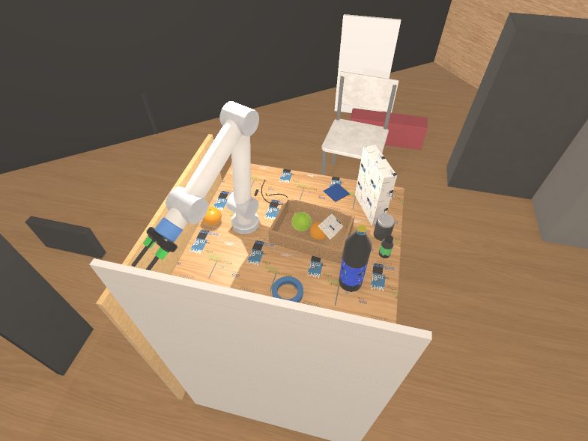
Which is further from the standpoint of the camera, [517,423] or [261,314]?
[517,423]

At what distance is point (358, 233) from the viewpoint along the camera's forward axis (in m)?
1.122

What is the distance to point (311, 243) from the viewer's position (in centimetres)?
137.9

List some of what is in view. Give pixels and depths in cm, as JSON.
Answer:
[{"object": "bottle", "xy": [386, 246], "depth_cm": 137.1}, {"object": "jar", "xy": [383, 226], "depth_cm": 141.1}, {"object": "box", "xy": [330, 226], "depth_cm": 141.6}]

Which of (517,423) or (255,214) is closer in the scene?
(255,214)

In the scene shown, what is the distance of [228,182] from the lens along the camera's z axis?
1716mm

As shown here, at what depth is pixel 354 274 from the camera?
1238 mm

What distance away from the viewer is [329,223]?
4.660 feet

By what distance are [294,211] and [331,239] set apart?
213mm

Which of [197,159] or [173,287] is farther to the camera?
[197,159]

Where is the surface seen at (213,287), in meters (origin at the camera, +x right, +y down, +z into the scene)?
(-0.199, 0.167, 0.897)

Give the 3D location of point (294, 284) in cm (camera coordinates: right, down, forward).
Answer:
(0.3, 23.4, 133.0)

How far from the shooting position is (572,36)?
2058 millimetres

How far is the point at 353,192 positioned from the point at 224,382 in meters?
0.992

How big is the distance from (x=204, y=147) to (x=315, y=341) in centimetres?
108.7

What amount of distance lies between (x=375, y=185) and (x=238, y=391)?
1044mm

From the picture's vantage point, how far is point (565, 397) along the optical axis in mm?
1959

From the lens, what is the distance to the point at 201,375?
149.1cm
